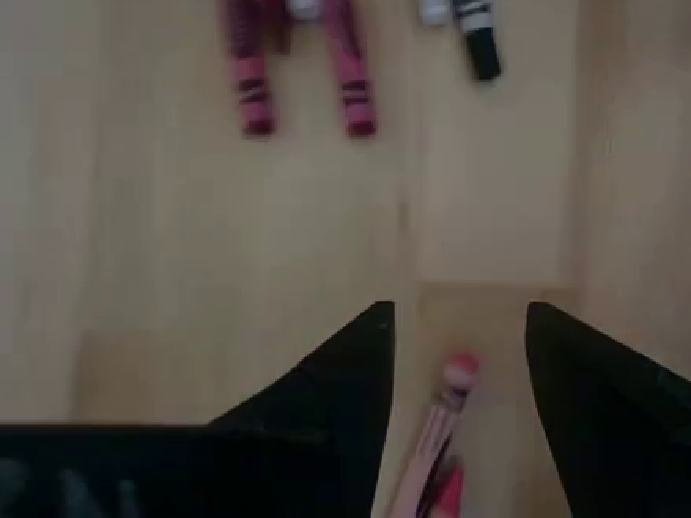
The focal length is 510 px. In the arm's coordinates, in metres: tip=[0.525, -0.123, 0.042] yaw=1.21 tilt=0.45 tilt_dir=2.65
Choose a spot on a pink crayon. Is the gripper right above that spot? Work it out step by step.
Pink crayon: at (450, 395)
Spot straight below the gripper: (448, 318)
Gap right in the image ≈ 0.000 m
Gap up in the image ≈ -0.020 m
Image right, in the arm's axes = (cos(yaw), sin(yaw)) = (cos(1.21), sin(1.21)) = (0.353, 0.936)
Image up, in the arm's axes = (-sin(yaw), cos(yaw)) = (-0.936, 0.353)
Move = gap right * image right + gap up * image up = 0.000 * (0.353, 0.936) + (-0.020) * (-0.936, 0.353) = (0.019, -0.007) m
Target = tip + move = (0.525, -0.123) + (0.019, -0.007) = (0.544, -0.130) m
Length of the move = sqrt(0.019^2 + (-0.007)^2) = 0.02025 m
Lined up (within 0.02 m)? 0.02025 >= 0.02, so no
